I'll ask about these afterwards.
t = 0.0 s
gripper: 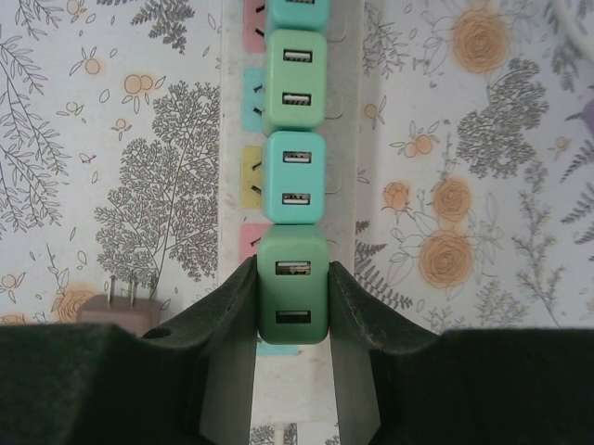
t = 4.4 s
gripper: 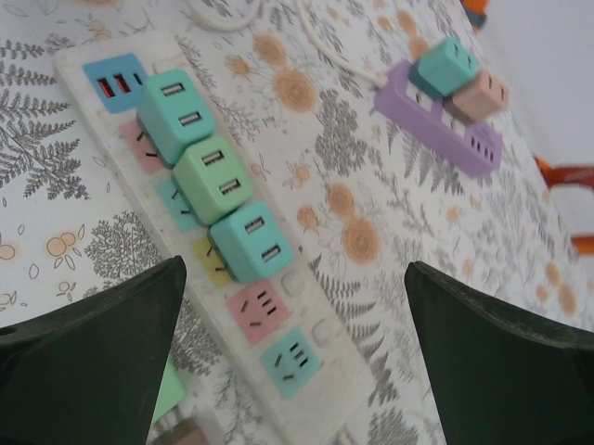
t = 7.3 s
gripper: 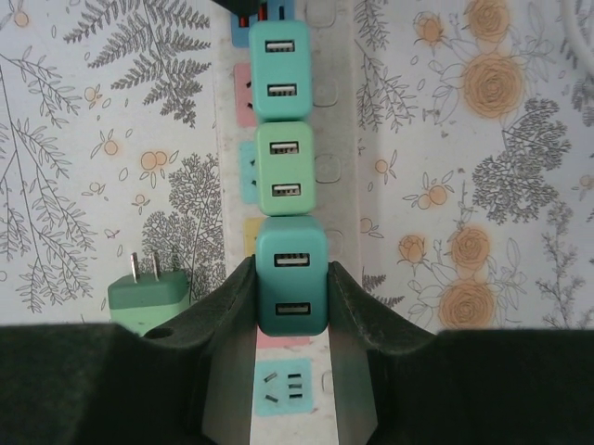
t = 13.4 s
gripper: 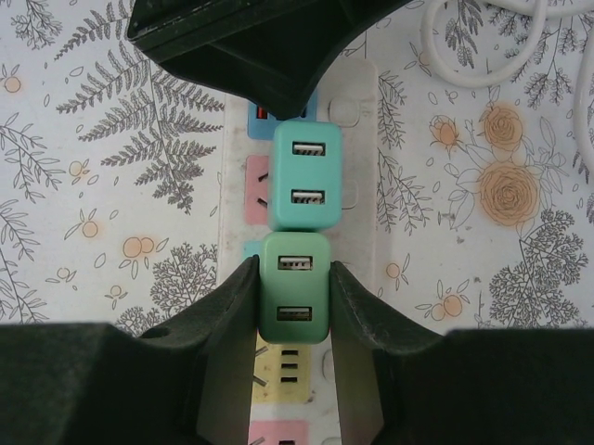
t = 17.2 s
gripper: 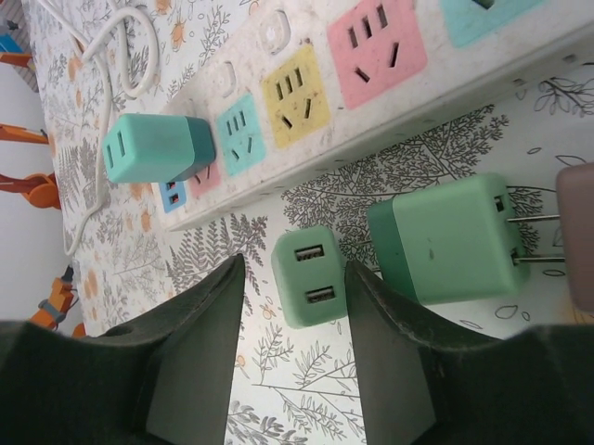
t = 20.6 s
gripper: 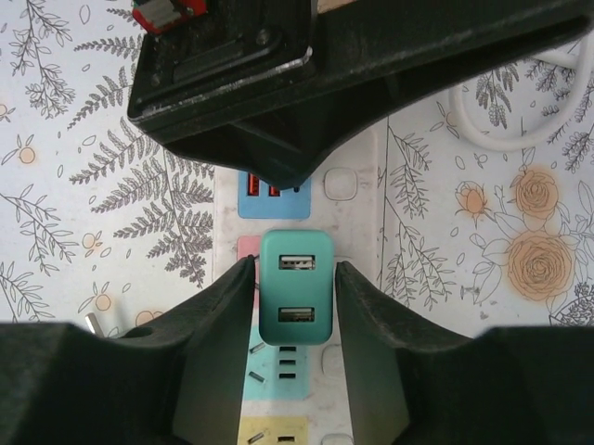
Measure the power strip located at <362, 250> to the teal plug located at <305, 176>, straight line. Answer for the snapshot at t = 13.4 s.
0.064 metres

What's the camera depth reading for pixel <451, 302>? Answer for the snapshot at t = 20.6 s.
0.206 metres

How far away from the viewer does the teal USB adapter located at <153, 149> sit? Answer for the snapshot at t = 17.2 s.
0.176 metres

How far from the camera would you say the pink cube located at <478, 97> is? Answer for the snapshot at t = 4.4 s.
0.345 metres

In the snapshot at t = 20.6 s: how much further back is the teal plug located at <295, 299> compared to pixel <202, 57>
0.039 metres

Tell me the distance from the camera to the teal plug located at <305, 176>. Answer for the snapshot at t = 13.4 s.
0.133 metres

